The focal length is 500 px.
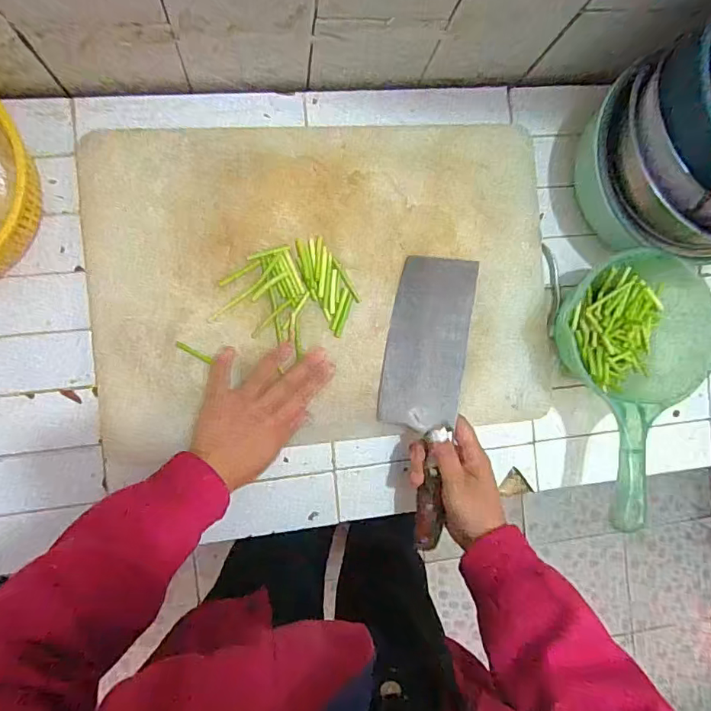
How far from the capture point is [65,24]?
17.07 inches

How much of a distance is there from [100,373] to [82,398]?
0.125ft

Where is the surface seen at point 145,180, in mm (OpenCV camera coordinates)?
(-217, -181, 512)

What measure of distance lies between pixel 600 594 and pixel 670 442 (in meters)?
0.994

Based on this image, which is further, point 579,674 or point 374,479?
point 374,479

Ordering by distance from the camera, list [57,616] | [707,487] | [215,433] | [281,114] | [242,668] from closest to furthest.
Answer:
[242,668] < [57,616] < [215,433] < [281,114] < [707,487]

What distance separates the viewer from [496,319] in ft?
1.848

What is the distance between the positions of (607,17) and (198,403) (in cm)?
55.8

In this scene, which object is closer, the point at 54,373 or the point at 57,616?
the point at 57,616

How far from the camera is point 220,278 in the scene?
1.703 feet

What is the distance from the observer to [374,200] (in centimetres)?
54.5

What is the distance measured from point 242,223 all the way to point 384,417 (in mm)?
256

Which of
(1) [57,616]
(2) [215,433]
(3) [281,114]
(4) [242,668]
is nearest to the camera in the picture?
(4) [242,668]

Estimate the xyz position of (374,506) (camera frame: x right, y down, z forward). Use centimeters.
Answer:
(2.1, 17.0, 56.1)

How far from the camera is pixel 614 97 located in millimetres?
513

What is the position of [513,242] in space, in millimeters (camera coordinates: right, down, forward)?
(179, -128, 560)

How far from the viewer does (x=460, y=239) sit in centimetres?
55.3

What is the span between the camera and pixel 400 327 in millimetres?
541

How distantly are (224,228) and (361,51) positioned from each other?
0.230 meters

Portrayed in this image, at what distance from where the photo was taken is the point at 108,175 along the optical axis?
20.19 inches

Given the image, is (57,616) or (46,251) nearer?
(57,616)

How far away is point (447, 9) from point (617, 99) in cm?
20.1

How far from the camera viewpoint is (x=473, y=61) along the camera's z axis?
539 mm
